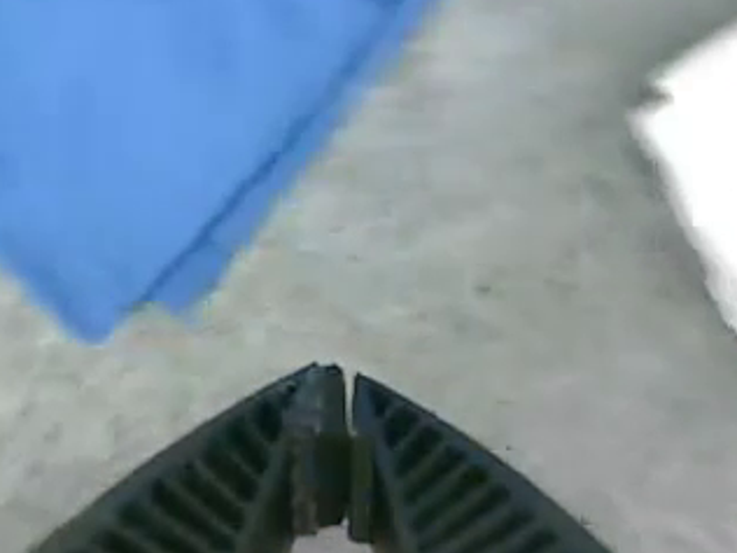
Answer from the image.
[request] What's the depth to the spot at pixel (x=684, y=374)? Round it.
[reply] 0.27 m
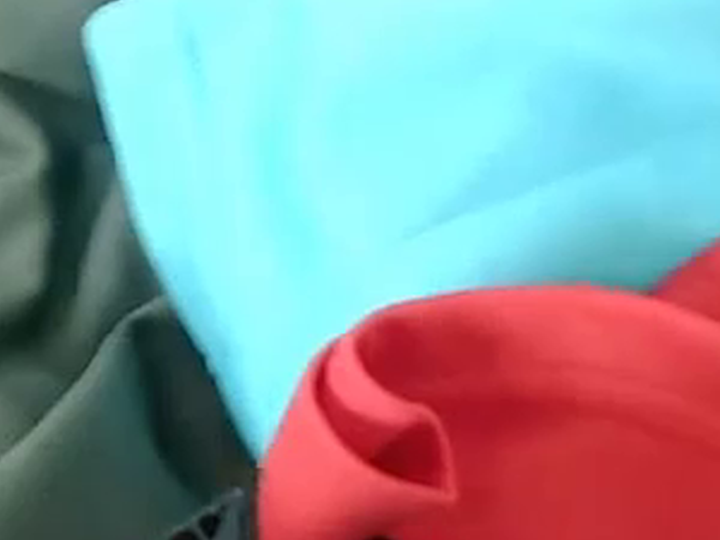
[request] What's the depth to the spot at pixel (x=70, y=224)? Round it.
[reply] 0.20 m
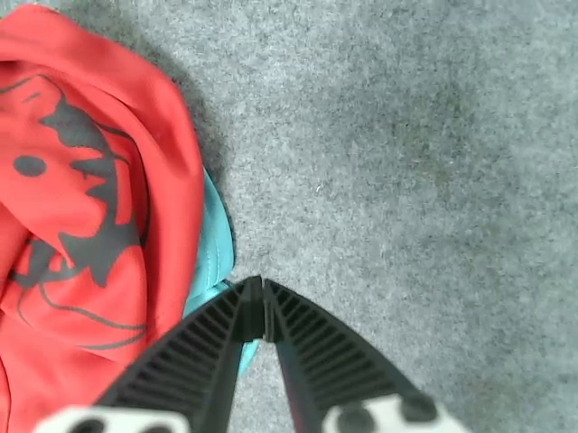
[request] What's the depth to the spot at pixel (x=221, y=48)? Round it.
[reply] 0.22 m
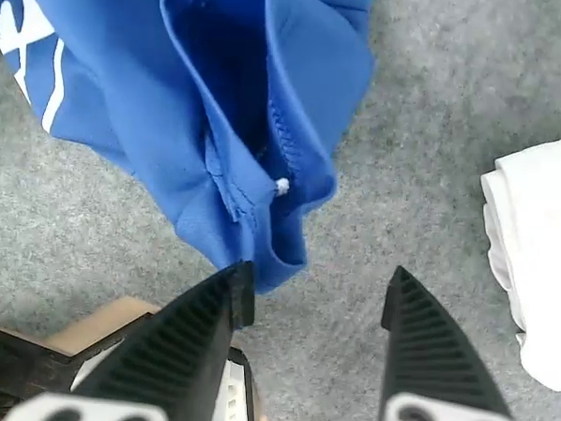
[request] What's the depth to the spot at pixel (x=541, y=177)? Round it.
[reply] 0.21 m
